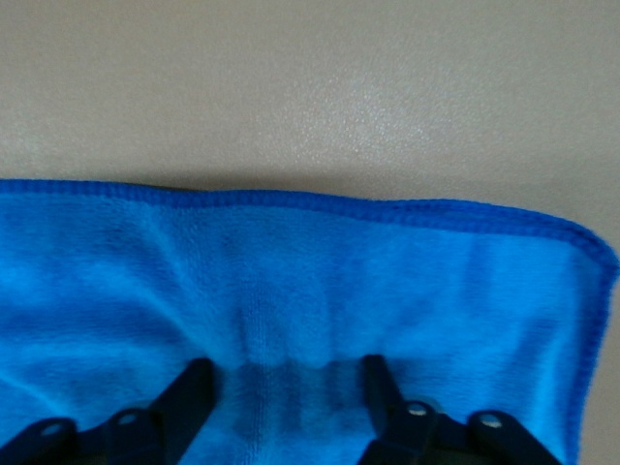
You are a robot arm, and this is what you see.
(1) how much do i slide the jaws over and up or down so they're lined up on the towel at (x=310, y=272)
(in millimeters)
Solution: 10 mm to the right and 49 mm up should do it.
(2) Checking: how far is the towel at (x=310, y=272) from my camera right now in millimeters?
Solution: 134 mm or so.
